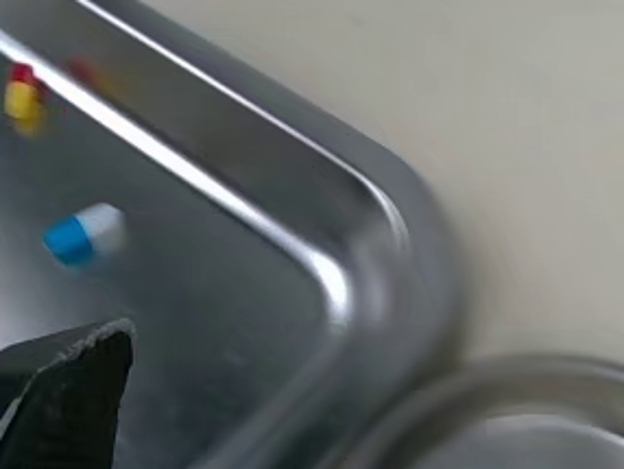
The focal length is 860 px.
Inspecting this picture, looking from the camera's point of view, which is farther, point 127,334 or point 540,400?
point 540,400

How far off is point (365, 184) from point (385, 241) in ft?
0.055

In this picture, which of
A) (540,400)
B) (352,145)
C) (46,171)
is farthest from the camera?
(46,171)

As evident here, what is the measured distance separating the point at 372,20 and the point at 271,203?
0.086m

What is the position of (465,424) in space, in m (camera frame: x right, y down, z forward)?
(0.034, 0.042, 0.187)

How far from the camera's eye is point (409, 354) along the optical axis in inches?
7.26

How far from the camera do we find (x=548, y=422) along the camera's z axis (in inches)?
7.25

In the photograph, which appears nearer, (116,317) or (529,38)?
(116,317)

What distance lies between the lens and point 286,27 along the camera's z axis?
28.6 cm

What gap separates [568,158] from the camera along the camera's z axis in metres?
0.243

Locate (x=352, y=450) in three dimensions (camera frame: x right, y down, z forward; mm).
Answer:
(8, 45, 175)

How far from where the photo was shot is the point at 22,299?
228 millimetres

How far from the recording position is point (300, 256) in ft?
0.746

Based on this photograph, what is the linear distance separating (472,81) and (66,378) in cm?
20.8

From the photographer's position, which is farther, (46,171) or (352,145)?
(46,171)

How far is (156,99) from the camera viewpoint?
0.840 ft

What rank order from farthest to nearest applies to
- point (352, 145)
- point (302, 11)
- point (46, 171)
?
point (302, 11), point (46, 171), point (352, 145)

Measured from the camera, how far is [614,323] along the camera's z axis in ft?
0.676

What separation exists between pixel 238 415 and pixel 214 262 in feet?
0.154

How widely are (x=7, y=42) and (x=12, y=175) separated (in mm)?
61

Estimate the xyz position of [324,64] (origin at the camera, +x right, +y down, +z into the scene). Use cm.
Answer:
(0.4, -5.4, 27.4)

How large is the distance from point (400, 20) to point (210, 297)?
0.120m

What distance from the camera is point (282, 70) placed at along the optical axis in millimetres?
273
